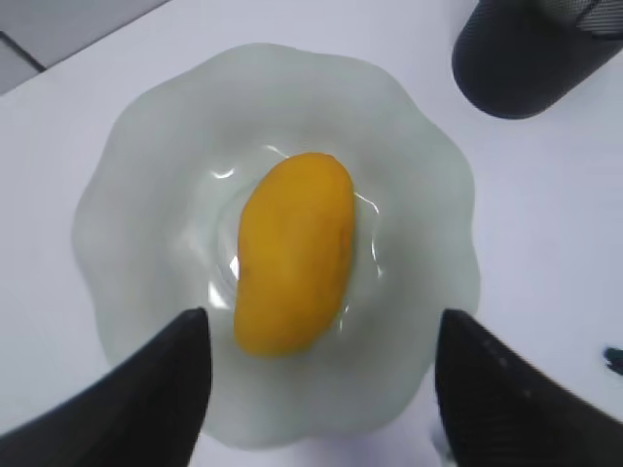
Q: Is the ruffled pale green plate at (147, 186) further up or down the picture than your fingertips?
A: up
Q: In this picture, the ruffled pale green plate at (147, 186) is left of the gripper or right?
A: left
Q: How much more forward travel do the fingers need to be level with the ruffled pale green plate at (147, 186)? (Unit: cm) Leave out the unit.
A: 15.8
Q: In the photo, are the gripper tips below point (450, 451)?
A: no
